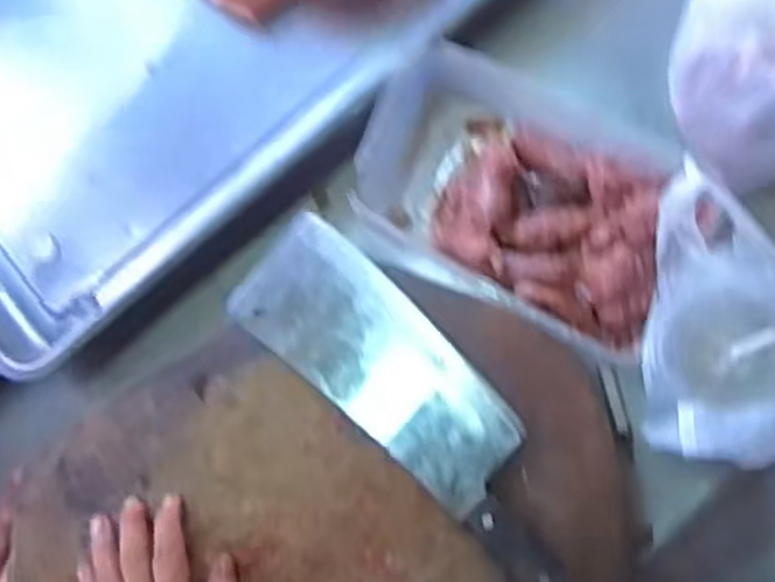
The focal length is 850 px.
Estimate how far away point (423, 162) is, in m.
0.610
